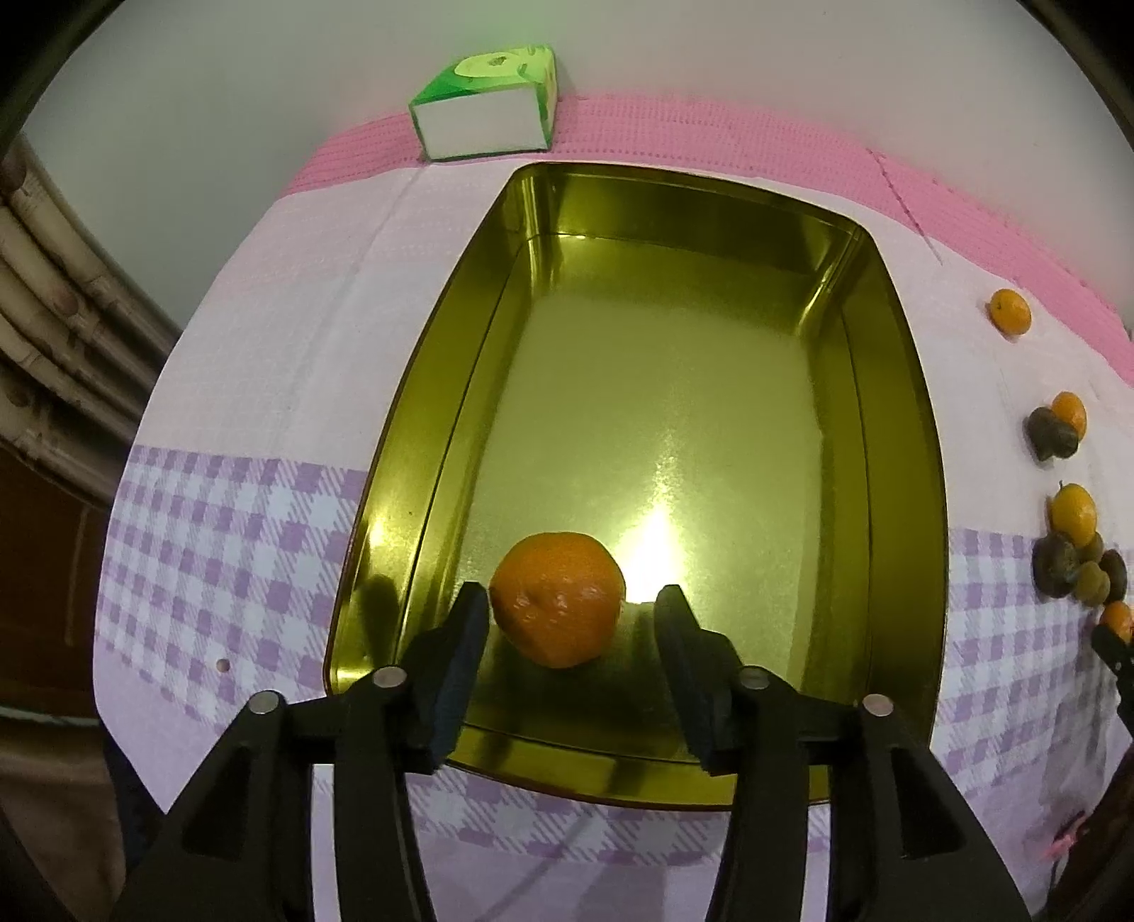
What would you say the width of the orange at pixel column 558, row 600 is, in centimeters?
Approximately 3.8 cm.

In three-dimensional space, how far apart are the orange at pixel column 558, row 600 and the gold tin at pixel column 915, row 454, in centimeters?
Estimated: 13.2 cm.

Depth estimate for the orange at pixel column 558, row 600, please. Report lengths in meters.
About 0.111 m.

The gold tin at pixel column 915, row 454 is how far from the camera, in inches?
About 4.7 in from the camera.

